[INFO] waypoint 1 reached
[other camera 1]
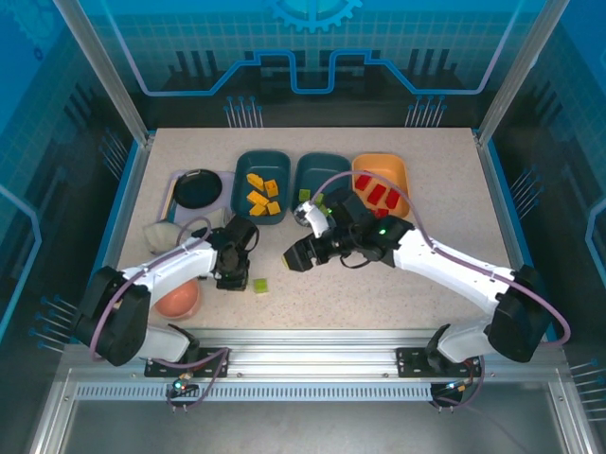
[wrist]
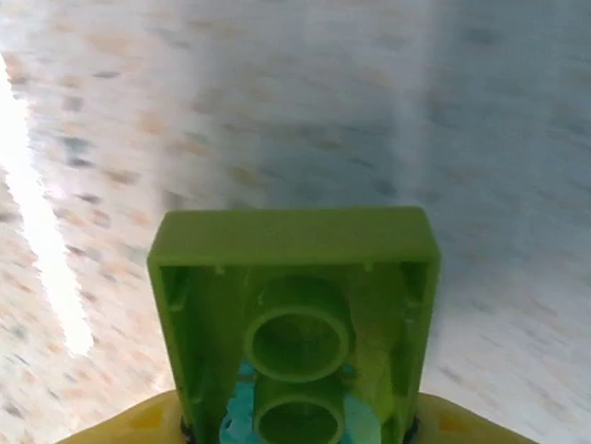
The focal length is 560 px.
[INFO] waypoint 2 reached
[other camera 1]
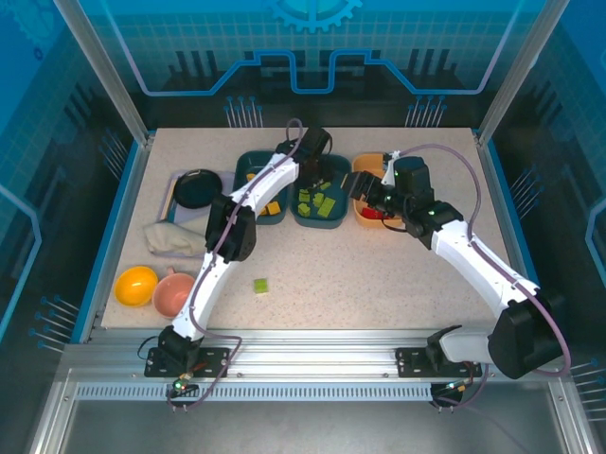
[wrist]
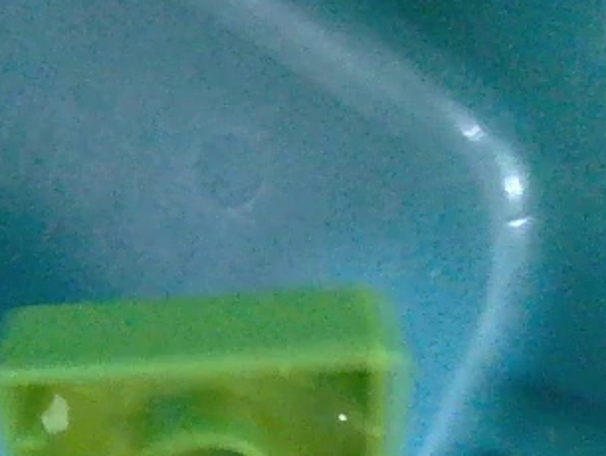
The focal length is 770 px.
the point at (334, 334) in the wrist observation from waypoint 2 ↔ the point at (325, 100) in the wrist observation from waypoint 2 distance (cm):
7.5
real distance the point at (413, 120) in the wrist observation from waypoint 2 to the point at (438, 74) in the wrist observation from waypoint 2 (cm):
0.9
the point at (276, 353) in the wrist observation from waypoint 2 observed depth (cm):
6.0
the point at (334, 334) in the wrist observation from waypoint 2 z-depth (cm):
6.2
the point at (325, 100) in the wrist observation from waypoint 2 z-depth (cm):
13.1
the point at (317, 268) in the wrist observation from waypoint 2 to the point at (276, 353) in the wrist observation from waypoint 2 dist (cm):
7.4
